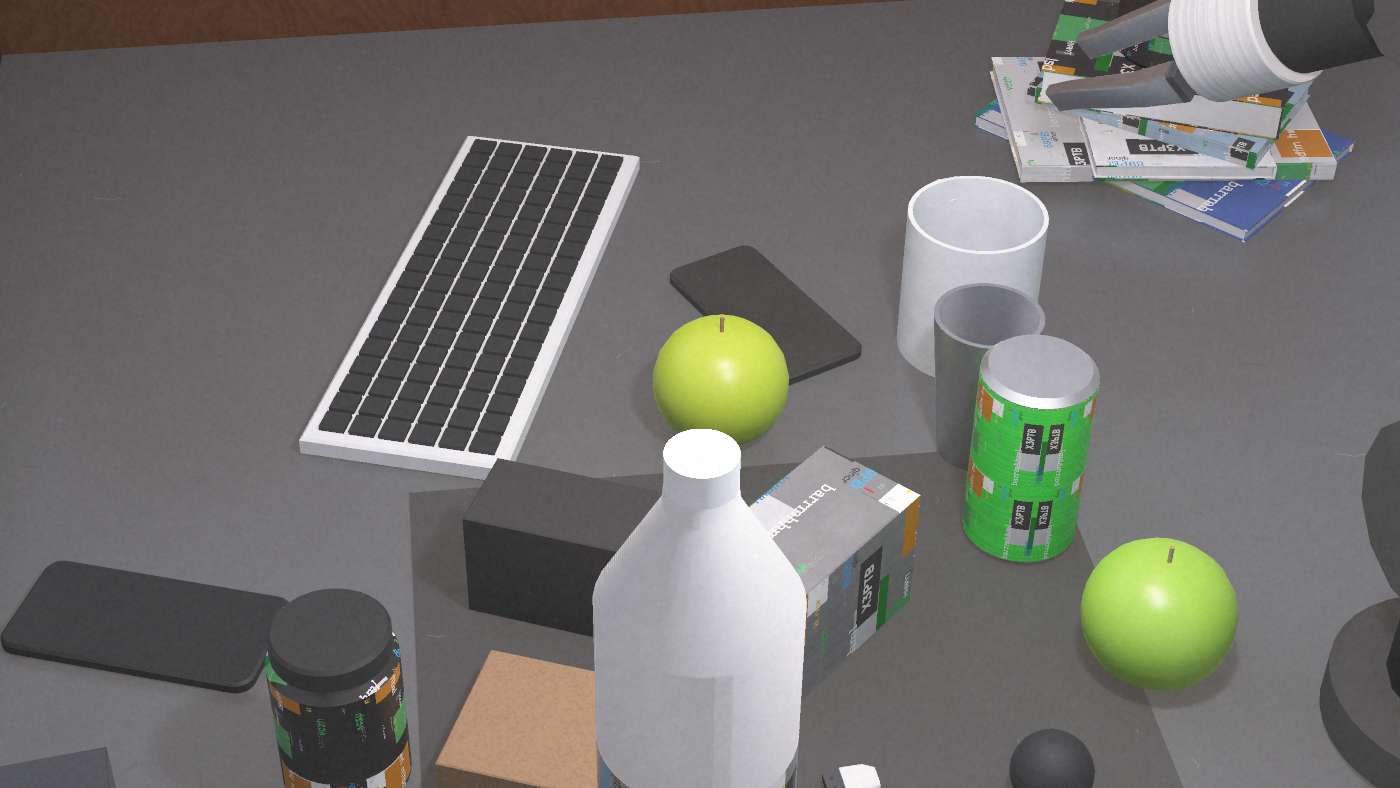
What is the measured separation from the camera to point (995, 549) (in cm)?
123.3

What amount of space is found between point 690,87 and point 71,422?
0.565 metres

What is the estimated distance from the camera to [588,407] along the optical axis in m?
1.347

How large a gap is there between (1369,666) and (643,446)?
1.462 ft

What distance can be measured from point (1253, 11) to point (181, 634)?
0.702m

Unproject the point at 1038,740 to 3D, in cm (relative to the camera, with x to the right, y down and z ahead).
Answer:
(17.0, 17.4, 107.7)

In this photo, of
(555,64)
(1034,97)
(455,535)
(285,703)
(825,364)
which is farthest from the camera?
(555,64)

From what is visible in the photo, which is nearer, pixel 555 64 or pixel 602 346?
pixel 602 346

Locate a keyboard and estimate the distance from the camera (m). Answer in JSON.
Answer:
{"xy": [475, 311], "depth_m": 1.397}

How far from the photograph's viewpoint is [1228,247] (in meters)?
1.495

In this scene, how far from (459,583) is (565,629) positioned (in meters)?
0.073

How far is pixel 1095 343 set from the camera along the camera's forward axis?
4.613 ft

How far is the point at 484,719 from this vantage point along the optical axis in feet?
3.634

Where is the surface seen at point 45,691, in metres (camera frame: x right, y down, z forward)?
(-0.352, 0.160, 1.152)

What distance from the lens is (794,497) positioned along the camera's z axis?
1159 millimetres

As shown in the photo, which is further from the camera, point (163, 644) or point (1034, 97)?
point (1034, 97)

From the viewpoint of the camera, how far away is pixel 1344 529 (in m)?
1.266

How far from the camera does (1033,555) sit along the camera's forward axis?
122.9cm

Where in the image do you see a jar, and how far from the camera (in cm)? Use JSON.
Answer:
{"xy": [337, 693], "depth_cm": 102.9}
